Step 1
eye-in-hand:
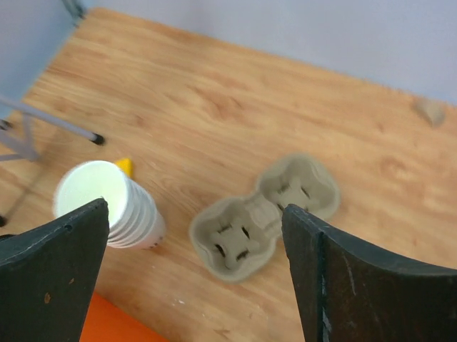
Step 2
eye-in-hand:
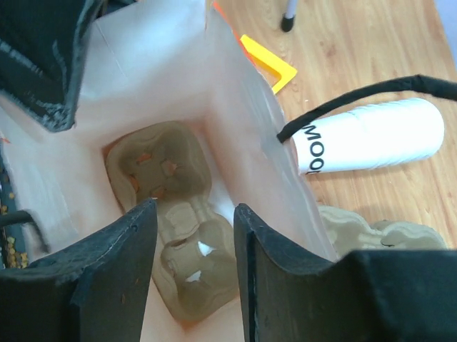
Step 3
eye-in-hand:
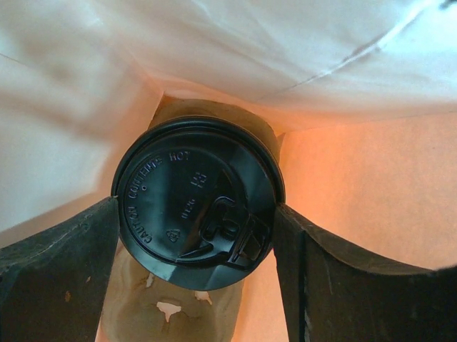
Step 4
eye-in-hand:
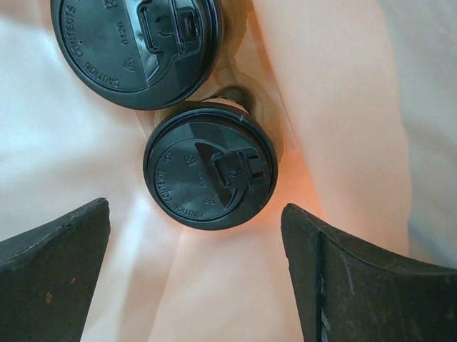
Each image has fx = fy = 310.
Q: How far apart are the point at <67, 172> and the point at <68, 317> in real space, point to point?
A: Just about 19 cm.
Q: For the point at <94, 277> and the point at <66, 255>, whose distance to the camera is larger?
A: The more distant is the point at <94, 277>.
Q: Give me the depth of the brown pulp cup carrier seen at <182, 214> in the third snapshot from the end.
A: 33 cm, roughly.
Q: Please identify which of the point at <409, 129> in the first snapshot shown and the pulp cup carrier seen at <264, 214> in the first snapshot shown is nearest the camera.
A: The pulp cup carrier seen at <264, 214> in the first snapshot shown is closest.
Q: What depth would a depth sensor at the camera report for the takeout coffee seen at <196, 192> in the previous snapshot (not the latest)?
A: Estimated at 14 cm.
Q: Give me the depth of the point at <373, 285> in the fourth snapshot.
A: The camera is 7 cm from the point at <373, 285> in the fourth snapshot.
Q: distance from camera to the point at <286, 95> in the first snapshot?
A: Somewhere near 59 cm.
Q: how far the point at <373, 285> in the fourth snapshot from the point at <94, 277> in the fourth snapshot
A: Roughly 11 cm.
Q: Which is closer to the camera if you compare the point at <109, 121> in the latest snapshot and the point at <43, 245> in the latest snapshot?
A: I'd say the point at <43, 245> in the latest snapshot.
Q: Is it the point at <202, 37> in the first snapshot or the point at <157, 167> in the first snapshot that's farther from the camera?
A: The point at <202, 37> in the first snapshot is more distant.
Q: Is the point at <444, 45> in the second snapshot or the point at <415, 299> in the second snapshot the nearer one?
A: Closer: the point at <415, 299> in the second snapshot
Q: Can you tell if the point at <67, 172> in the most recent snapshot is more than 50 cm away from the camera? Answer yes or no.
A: No.
